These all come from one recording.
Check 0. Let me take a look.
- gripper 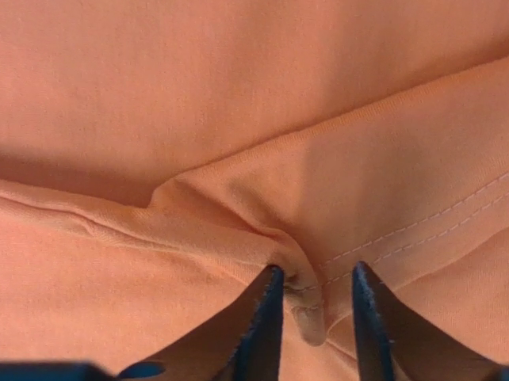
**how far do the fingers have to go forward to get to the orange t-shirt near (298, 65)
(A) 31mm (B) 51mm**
(A)

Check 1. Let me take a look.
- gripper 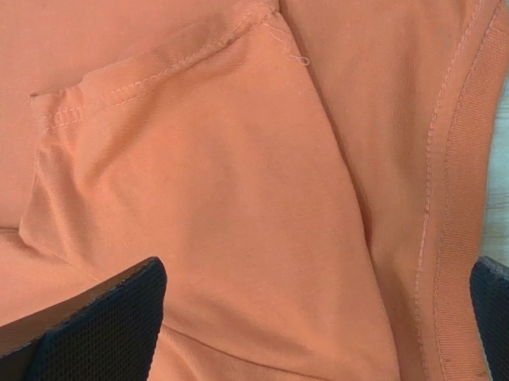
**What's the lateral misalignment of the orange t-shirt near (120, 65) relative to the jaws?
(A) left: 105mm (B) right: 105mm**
(A)

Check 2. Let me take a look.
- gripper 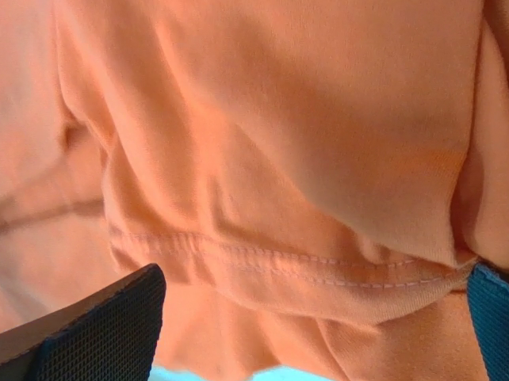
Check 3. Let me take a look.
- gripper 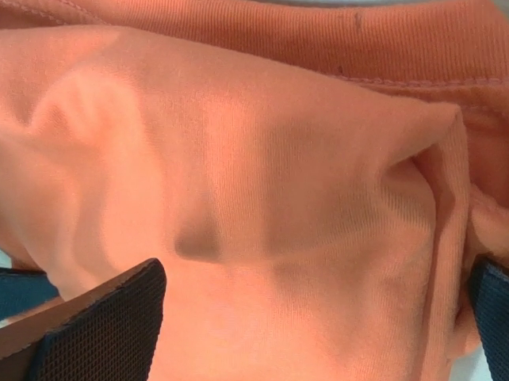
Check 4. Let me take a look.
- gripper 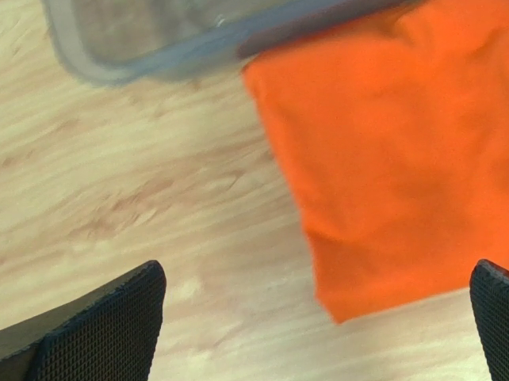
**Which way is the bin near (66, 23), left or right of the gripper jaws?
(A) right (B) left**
(B)

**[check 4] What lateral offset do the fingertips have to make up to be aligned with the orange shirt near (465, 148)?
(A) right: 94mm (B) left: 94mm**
(A)

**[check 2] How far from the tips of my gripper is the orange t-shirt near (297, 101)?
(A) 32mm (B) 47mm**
(B)

